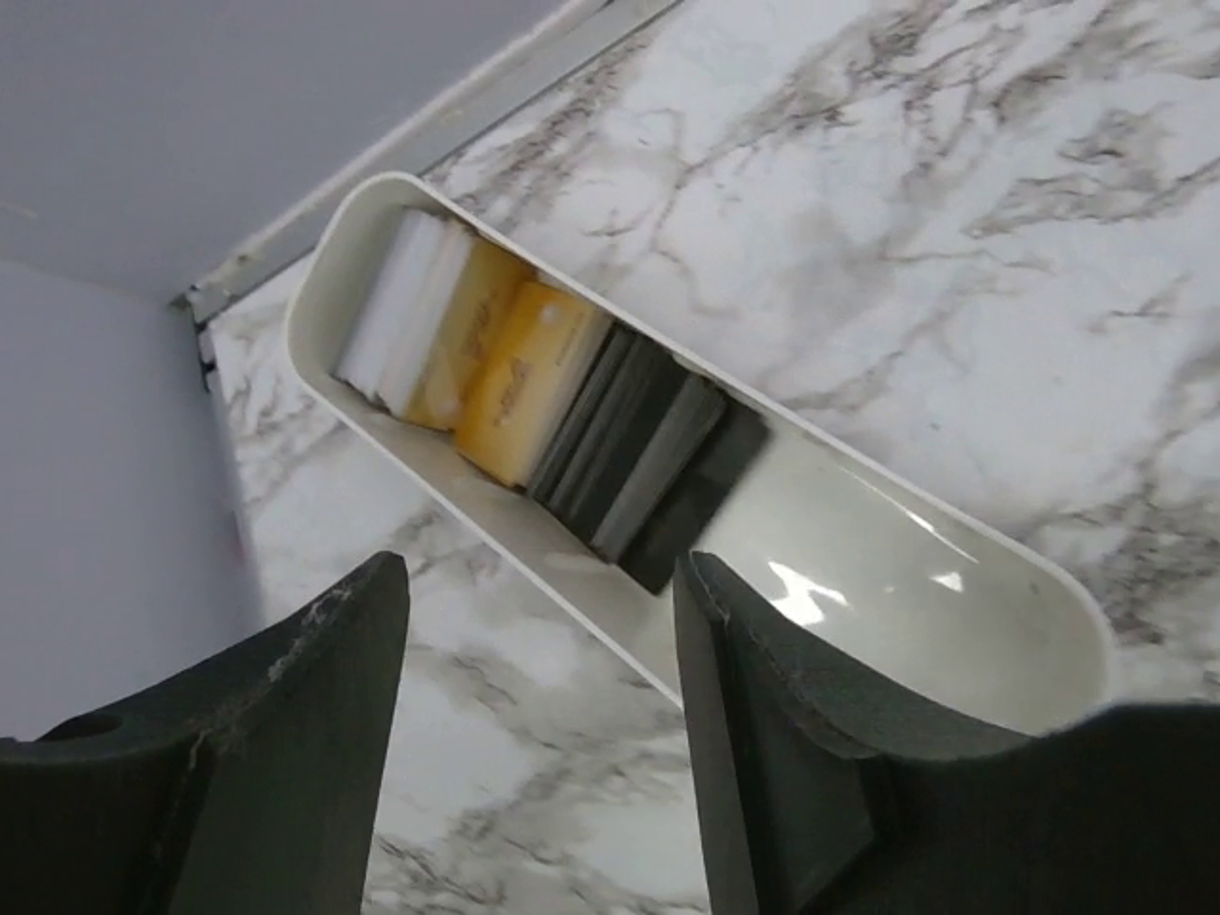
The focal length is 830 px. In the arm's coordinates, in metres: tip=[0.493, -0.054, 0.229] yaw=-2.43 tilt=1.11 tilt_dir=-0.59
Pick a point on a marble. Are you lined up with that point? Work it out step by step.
Marble: at (1001, 220)
Going straight down, the gripper lands at: (807, 592)
Offset right in the picture ≈ 0.081 m
Offset up in the picture ≈ 0.139 m
Picture right, in the arm's axes = (cos(yaw), sin(yaw)) = (cos(-2.43), sin(-2.43)) = (-0.757, -0.653)
Picture up, in the arm's axes = (-sin(yaw), cos(yaw)) = (0.653, -0.757)
Move = offset right × picture right + offset up × picture up = 0.081 × (-0.757, -0.653) + 0.139 × (0.653, -0.757) = (0.029, -0.158) m
Target = tip + move = (0.493, -0.054) + (0.029, -0.158) = (0.522, -0.212) m
Length of the move = √(0.029² + (-0.158)²) = 0.161 m
Lined up (within 0.02 m)? 0.161 ≥ 0.02, so no
